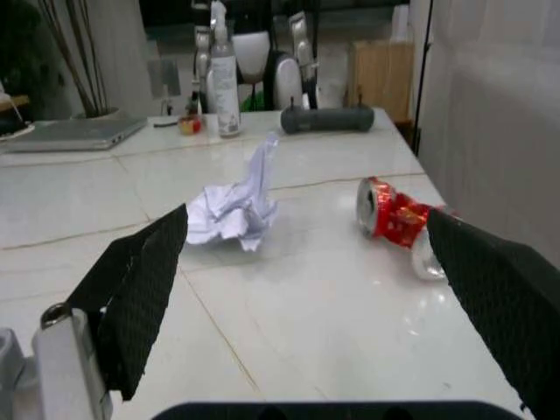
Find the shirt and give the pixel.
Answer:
Shirt not visible
Is there a crumpled tissue in this image? (yes/no)
Answer:
Yes
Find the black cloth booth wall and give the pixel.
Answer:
Not in this picture
